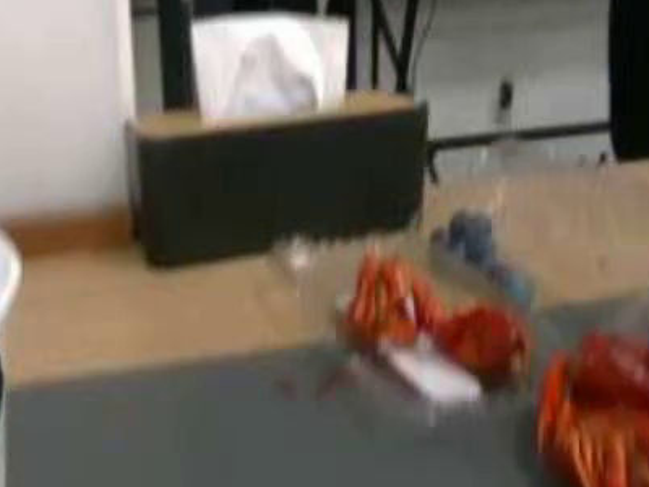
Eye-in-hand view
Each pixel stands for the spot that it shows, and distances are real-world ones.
The distance from the spot at 534,5 to the spot at 429,267 is 2.538 m.
Relative to the camera, the spot at 101,377 sits at a depth of 0.451 m.
The estimated depth of the spot at 380,265 from the camera is 0.491 m.
From the viewpoint of this photo, the spot at 429,267 is 0.563 m away.
Out of the spot at 523,195 and the spot at 534,5, the one further from the camera is the spot at 534,5.
The spot at 479,112 appears at a camera distance of 2.974 m.
The camera is separated from the spot at 148,189 by 0.568 m.
